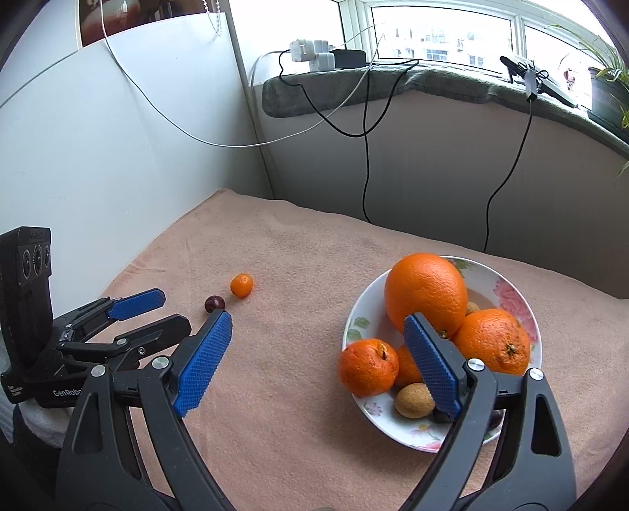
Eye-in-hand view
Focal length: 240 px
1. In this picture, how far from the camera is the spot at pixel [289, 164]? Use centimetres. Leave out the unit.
51.6
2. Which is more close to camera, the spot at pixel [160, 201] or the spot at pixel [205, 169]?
spot at pixel [160, 201]
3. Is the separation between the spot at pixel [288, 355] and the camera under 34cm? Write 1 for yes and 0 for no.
1
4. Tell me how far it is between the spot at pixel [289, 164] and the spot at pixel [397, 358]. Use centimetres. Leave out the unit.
46.8
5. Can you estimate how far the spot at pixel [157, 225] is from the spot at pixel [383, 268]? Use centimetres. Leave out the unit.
38.0
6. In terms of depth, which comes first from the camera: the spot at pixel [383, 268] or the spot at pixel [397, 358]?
spot at pixel [397, 358]
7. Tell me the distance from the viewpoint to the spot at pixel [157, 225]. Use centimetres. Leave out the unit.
36.7
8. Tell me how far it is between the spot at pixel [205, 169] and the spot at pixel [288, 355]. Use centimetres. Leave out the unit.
38.8
